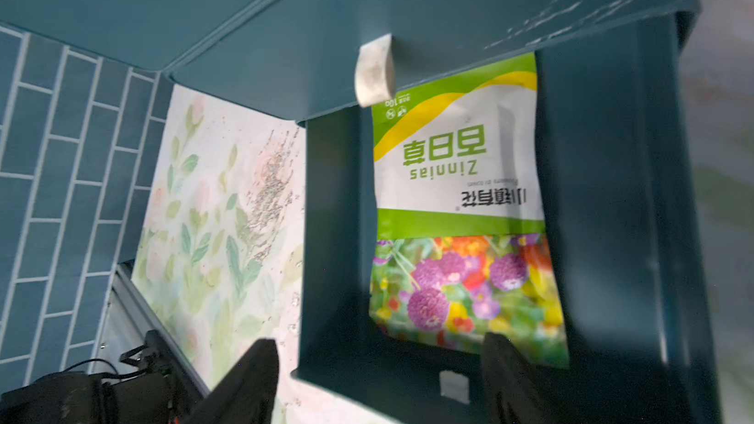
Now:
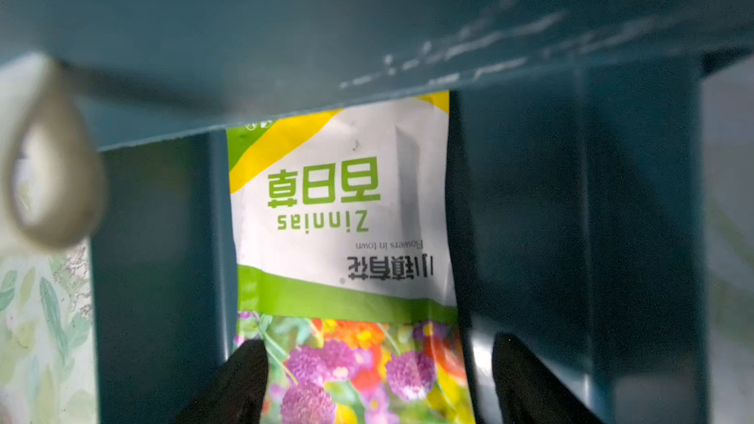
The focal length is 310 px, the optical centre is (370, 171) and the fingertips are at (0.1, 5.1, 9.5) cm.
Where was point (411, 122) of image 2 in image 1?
[509, 100]
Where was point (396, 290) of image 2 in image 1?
[497, 211]
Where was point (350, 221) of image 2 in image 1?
[464, 168]
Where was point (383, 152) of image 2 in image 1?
[488, 121]
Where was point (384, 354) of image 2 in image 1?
[488, 258]
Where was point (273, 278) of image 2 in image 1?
[406, 212]
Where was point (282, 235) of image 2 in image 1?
[413, 182]
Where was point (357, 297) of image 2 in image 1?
[468, 219]
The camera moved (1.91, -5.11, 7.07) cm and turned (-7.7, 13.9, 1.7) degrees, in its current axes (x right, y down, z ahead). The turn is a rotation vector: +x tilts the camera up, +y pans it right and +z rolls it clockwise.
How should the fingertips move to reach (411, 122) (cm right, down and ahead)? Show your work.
Same point in image 1: (509, 100)
Lens distortion: small
With the camera's turn undone = (509, 100) rotated by (7.7, -13.9, -1.7) degrees = (427, 59)
Disparity in y = 59 - 122 = -63 px
Pixels from centre = 59 - 171 = -112 px
Depth = (focal length · move down - pixels from centre · move ahead) / disparity = (310 · (-5.11) - (-112) · 7.07) / (-63) = (-1584.1 - (-791.84)) / (-63) = -792.26 / (-63) = 12.6 cm
Right of the camera ≈ 1.7 cm
Down from the camera ≈ -1.8 cm
From the fingertips = (right, down, depth) - fingertips = (1.7, -1.8, 12.6) - (0.1, 5.1, 9.5) = (1.6, -6.9, 3.1) cm
Between the fingers? no
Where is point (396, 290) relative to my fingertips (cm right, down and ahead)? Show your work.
Same point in image 1: (497, 211)
Lens distortion: small
With the camera's turn undone = (497, 211) rotated by (7.7, -13.9, -1.7) degrees = (415, 165)
Disparity in y = 165 - 290 = -125 px
Pixels from centre = 165 - 171 = -6 px
Depth = (focal length · move down - pixels from centre · move ahead) / disparity = (310 · (-5.11) - (-6) · 7.07) / (-125) = (-1584.1 - (-42.42)) / (-125) = -1541.68 / (-125) = 12.3 cm
Right of the camera ≈ 1.0 cm
Down from the camera ≈ 4.4 cm
From the fingertips = (right, down, depth) - fingertips = (1.0, 4.4, 12.3) - (0.1, 5.1, 9.5) = (0.9, -0.7, 2.8) cm
Between the fingers? no
